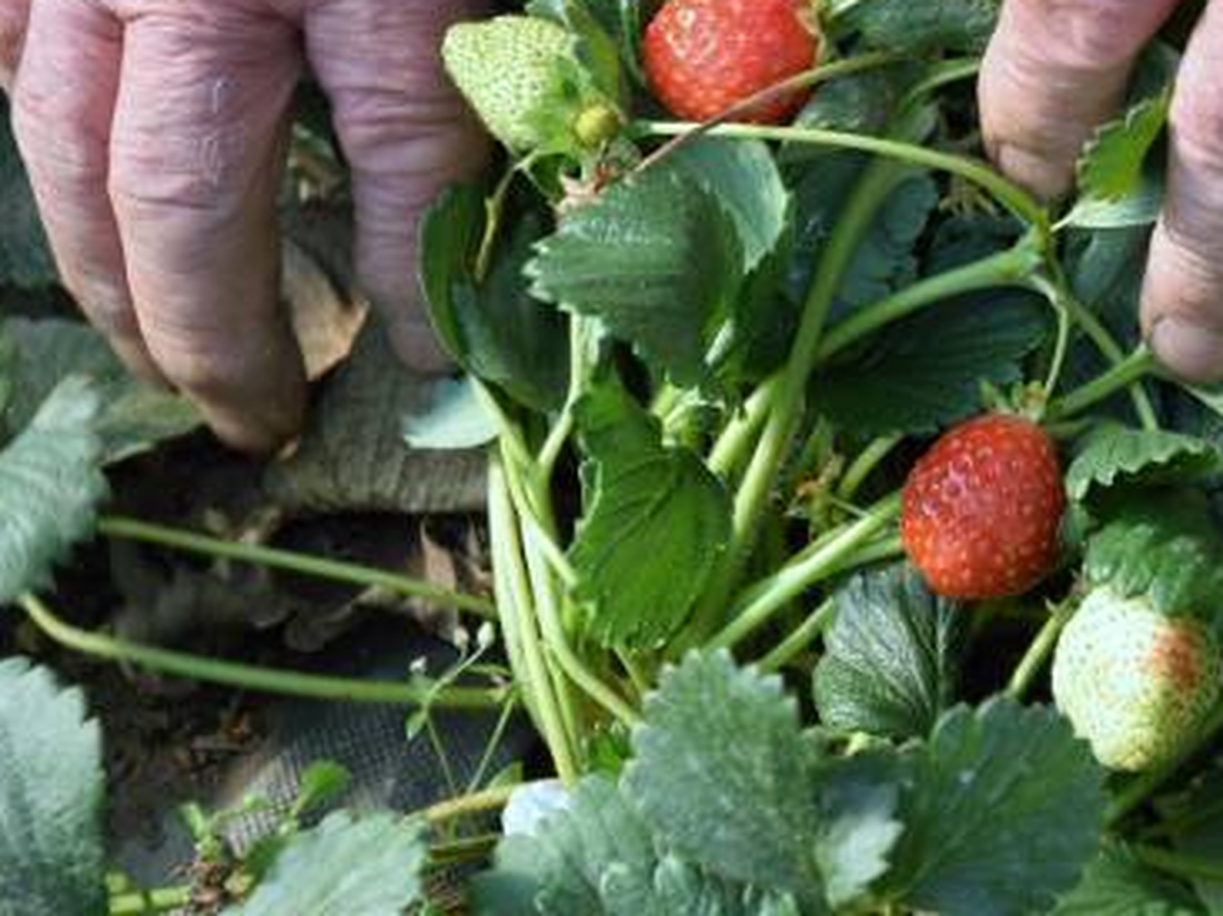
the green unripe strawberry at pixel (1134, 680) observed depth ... 0.542 m
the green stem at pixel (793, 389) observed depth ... 0.579 m
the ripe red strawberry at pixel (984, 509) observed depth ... 0.555 m
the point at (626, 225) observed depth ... 0.542 m
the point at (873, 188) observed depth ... 0.584 m
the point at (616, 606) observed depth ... 0.562 m
